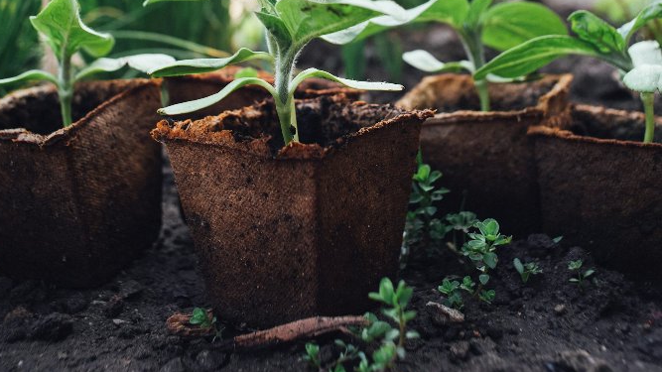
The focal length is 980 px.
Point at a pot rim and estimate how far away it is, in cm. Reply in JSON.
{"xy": [261, 142], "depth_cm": 27.8}
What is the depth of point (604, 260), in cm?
31.6
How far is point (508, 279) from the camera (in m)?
0.31
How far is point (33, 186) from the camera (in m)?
0.31
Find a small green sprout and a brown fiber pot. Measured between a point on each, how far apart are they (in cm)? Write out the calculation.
Small green sprout: at (280, 27), depth: about 27.7 cm
Brown fiber pot: at (295, 204), depth: about 28.1 cm
Difference across the image: about 5.1 cm
Depth difference = 28.1 - 27.7 = 0.4 cm
Distance = sqrt(difference across the image^2 + depth difference^2) = sqrt(5.1^2 + 0.4^2) = 5.1 cm
